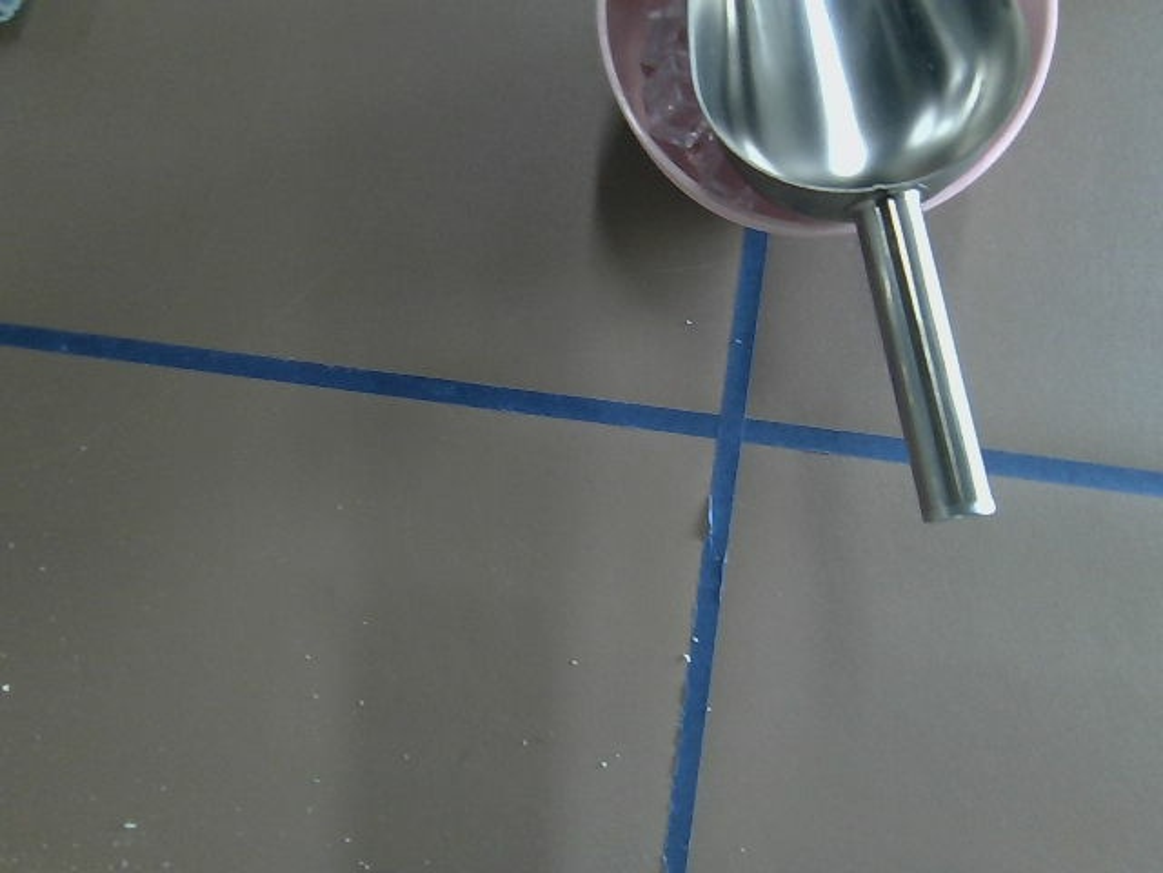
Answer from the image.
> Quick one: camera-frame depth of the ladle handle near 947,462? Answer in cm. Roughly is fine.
23 cm
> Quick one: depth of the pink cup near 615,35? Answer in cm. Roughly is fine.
29 cm
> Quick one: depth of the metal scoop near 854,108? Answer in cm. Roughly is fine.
26 cm
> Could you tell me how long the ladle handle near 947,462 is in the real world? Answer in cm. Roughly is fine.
9 cm
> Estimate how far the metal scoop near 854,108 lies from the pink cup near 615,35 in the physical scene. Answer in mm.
89 mm
